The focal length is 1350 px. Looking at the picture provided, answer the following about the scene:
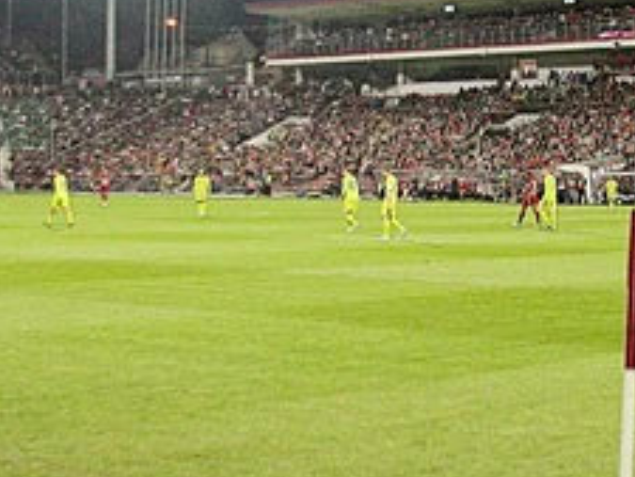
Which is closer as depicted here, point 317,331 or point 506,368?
point 506,368

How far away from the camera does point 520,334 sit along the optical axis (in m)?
14.3

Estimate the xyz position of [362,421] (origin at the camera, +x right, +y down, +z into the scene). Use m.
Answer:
(0.33, 1.28, 9.69)

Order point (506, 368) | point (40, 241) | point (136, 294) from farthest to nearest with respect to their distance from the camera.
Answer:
point (40, 241) > point (136, 294) > point (506, 368)

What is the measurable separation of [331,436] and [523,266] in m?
14.9

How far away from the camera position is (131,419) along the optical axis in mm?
9954

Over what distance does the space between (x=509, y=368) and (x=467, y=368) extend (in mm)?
377

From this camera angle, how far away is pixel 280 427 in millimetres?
9551

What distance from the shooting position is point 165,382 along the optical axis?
11589 mm

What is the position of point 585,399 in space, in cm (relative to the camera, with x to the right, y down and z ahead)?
(207, 125, 1042)

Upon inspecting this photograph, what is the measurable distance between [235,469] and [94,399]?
2.81 meters

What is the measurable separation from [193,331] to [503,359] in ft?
12.7

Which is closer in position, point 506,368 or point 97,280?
point 506,368

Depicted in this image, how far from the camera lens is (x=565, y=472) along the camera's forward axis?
799cm

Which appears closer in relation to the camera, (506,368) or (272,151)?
(506,368)

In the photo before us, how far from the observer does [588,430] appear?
9.23m

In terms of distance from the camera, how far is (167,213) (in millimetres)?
48867

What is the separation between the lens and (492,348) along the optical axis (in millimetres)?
13285

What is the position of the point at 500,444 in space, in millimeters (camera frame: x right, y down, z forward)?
(1191, 1336, 8810)

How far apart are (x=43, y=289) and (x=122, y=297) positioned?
184cm

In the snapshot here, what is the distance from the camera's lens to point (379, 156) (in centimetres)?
7590

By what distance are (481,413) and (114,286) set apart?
1122 centimetres

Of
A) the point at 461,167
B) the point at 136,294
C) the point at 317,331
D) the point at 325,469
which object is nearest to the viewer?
the point at 325,469
